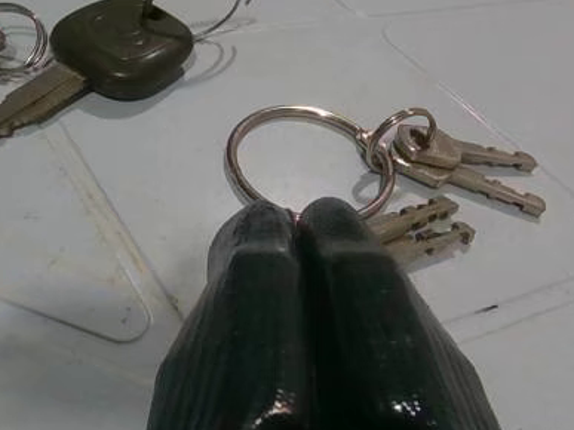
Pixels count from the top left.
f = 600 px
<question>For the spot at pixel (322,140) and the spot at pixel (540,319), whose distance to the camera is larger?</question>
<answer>When the spot at pixel (322,140) and the spot at pixel (540,319) are compared by camera distance, the farther is the spot at pixel (322,140).</answer>
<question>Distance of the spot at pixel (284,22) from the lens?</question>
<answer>The spot at pixel (284,22) is at a depth of 18.7 centimeters.</answer>
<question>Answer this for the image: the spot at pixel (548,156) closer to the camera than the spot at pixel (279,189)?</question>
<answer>Nope</answer>
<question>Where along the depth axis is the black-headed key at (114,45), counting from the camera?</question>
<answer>The distance from the camera to the black-headed key at (114,45) is 14.8 centimeters.</answer>
